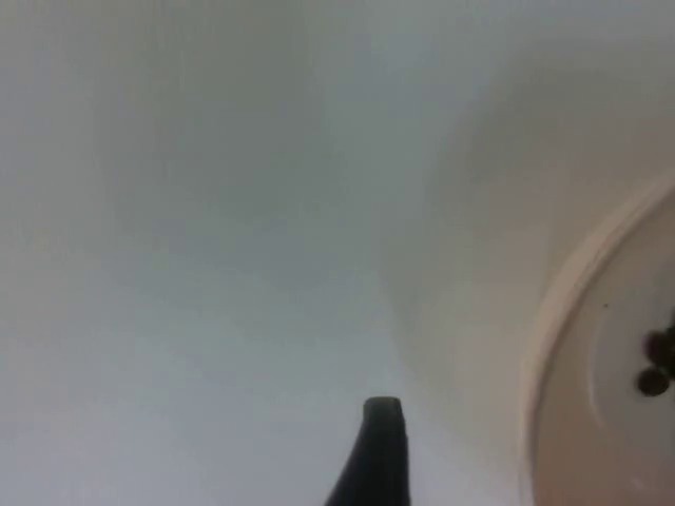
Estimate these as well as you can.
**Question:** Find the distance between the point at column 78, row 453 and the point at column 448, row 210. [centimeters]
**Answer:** That's roughly 14.9 cm.

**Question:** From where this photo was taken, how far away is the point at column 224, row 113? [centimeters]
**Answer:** Estimated at 20.6 cm.

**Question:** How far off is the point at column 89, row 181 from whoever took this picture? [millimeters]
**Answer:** I'd say 209 mm.

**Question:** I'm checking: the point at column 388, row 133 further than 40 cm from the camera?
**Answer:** no

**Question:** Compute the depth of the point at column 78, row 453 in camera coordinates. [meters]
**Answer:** Roughly 0.221 m from the viewpoint.

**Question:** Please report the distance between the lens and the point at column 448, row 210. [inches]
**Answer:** Approximately 8.3 in.

